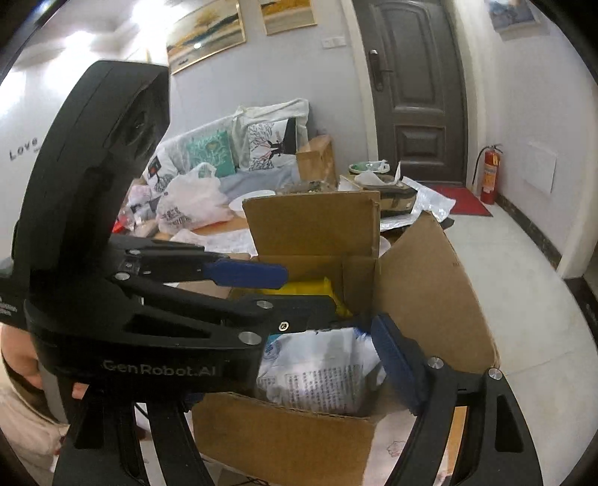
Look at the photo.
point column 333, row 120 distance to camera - 154.5 cm.
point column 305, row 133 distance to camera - 150.0 cm.
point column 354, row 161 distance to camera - 171.4 cm.
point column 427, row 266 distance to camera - 14.7 cm.
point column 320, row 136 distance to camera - 154.9 cm.
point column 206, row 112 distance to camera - 163.7 cm.
